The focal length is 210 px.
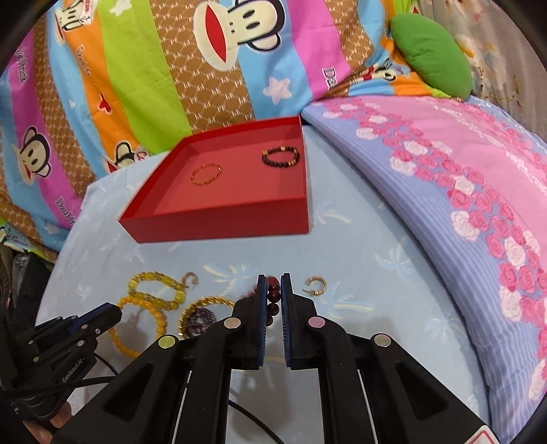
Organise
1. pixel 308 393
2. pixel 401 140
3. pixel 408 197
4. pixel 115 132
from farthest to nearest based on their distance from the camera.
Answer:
pixel 115 132 > pixel 401 140 > pixel 408 197 > pixel 308 393

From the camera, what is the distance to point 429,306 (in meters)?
0.137

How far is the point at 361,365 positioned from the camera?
6.5 cm

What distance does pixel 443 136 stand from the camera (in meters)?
0.249

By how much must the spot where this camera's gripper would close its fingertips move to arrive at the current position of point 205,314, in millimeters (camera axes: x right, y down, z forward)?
(-62, 38, 41)

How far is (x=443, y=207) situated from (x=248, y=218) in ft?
0.658

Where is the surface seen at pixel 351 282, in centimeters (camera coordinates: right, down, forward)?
(6.7, 4.6, 17.3)

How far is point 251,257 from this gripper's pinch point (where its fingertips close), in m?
0.086

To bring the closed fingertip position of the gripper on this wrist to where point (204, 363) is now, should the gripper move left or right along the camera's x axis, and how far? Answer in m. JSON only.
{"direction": "left", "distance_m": 0.024}

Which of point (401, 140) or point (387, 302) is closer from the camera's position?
point (387, 302)

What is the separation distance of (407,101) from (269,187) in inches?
16.70

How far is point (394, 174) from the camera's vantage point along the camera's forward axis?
204 millimetres

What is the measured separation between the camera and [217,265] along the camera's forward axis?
21.3 centimetres

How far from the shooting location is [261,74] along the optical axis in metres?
0.339

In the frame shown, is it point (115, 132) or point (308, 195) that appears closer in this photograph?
point (308, 195)

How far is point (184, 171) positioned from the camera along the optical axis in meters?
0.370

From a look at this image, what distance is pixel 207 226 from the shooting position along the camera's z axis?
0.218 m

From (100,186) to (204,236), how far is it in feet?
1.489

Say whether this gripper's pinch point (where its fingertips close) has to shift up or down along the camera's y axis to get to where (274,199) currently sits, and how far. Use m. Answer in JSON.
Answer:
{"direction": "up", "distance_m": 0.063}

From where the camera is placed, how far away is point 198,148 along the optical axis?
395 millimetres

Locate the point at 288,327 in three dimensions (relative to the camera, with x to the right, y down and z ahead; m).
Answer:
(0.006, 0.040, 0.080)

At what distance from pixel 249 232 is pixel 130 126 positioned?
422 mm

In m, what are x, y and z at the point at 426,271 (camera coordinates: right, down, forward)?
(0.143, 0.039, 0.159)

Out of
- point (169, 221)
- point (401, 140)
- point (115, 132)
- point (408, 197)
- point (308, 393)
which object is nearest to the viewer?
point (308, 393)

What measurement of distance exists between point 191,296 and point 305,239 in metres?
0.129

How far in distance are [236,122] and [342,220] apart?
31.1 cm
